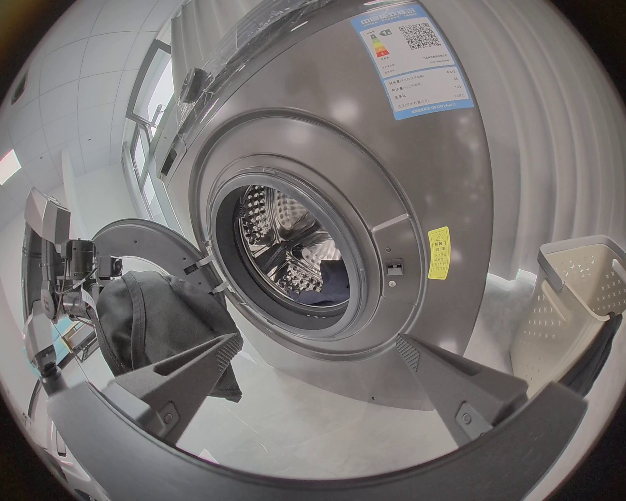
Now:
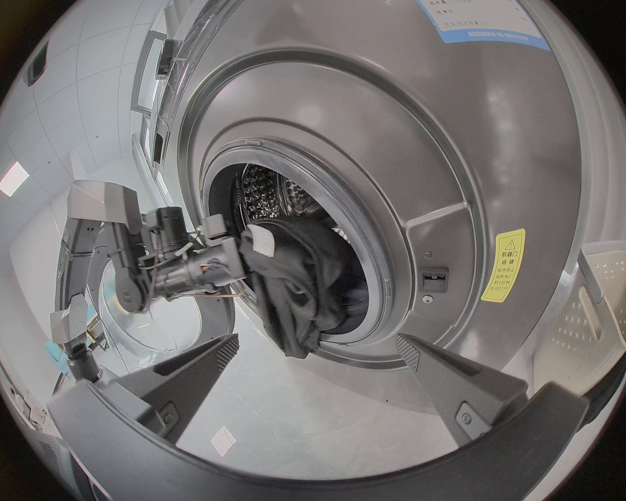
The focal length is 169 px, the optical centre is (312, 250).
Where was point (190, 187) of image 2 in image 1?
[197, 200]
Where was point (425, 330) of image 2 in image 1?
[396, 312]
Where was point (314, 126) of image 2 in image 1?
[313, 165]
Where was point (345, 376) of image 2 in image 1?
[332, 376]
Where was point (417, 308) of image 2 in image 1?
[386, 292]
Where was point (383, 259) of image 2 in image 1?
[358, 254]
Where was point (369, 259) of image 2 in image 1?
[348, 254]
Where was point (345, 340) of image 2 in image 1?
[332, 332]
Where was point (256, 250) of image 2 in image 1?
moved
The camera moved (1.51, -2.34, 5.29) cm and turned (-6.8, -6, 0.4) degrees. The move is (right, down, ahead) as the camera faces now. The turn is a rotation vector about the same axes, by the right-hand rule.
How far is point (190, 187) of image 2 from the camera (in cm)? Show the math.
Match in image 1: (197, 200)
Lens distortion: too large to triangulate
Estimated depth: about 24.9 cm
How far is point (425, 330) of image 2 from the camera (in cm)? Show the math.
Match in image 1: (396, 312)
Lens distortion: too large to triangulate
Estimated depth: about 13.4 cm
